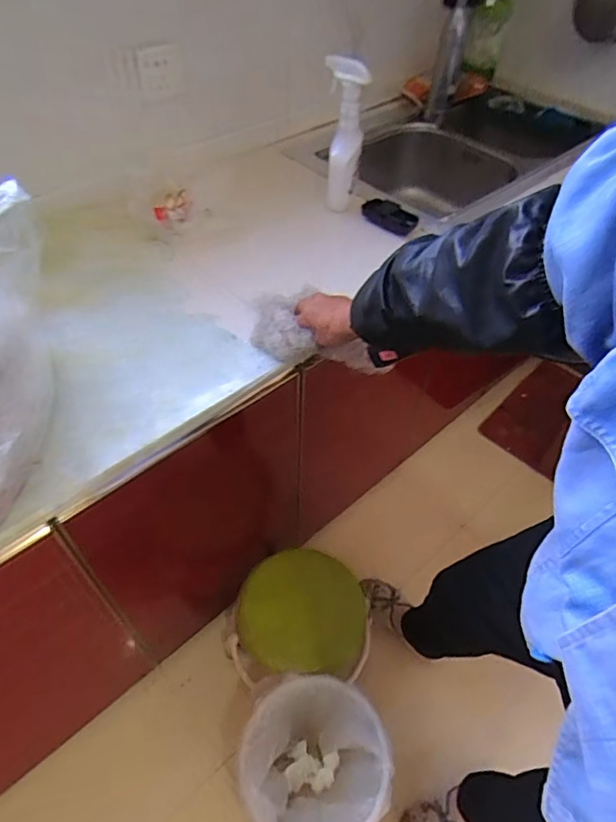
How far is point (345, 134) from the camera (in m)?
0.94
